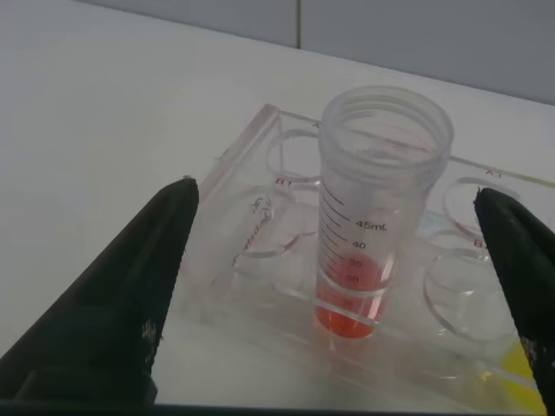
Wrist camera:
**Depth to the point at (448, 187), please. Use a full sentence.**
In this image, the depth of the point at (448, 187) is roughly 233 mm.

**how far past the point at (103, 276) is the point at (305, 97), depth-wise
Use a full sentence.**
The range offset of the point at (305, 97) beyond the point at (103, 276) is 220 mm.

**Pick the farther one: the point at (197, 133) or the point at (88, 385). Use a full sentence.**
In this photo, of the point at (197, 133) and the point at (88, 385), the more distant one is the point at (197, 133).

**Nearer to camera: the point at (552, 91), or the point at (113, 369)? Use a full sentence.**
Of the point at (552, 91) and the point at (113, 369), the lower depth value goes to the point at (113, 369).

**How far do you reckon the point at (552, 91) is from the point at (103, 276)? Use a full sentence.**
The vector from the point at (552, 91) to the point at (103, 276) has a length of 335 mm.

**Between the point at (448, 187) and the point at (197, 133), what's the distance? Use a full sentence.**
The vector from the point at (448, 187) to the point at (197, 133) has a length of 180 mm.

